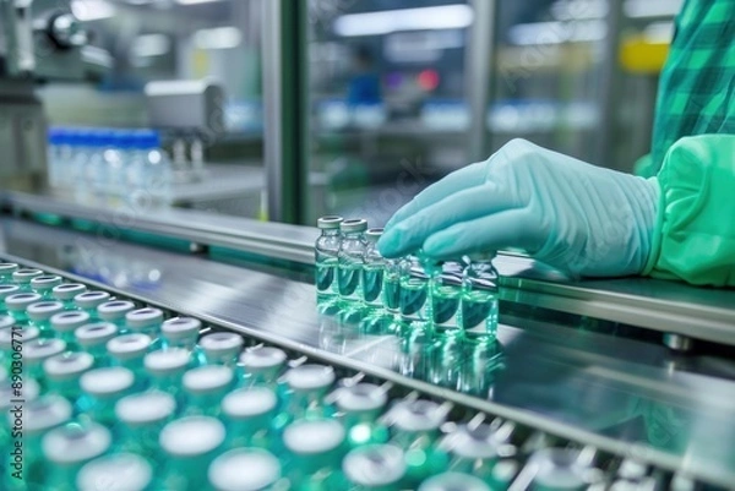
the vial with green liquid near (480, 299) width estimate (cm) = 2
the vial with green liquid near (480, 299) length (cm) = 5
